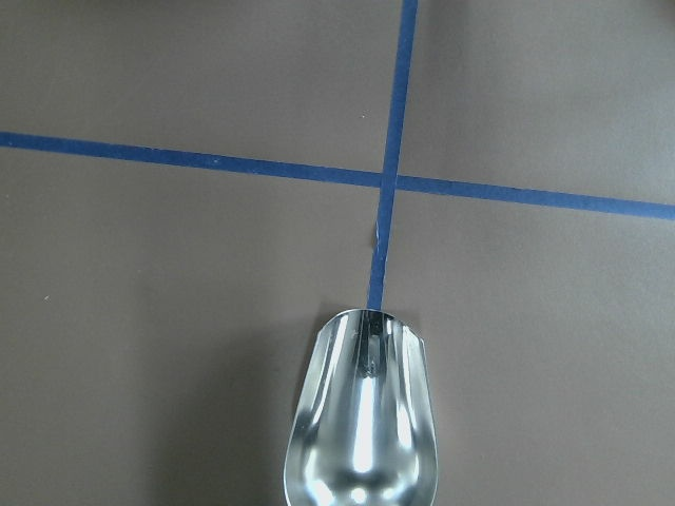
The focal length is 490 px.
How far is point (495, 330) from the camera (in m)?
0.342
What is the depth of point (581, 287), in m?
0.341
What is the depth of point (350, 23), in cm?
32.8
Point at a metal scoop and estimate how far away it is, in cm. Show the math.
Position in the image: (362, 445)
Endpoints: (297, 407), (430, 407)
Span in pixels = 430 − 297 = 133 px
Actual span ≈ 8.9 cm
Distance from the camera = focal length × actual span / span in pixels = 490 × 8.9 / 133 = 32.8 cm
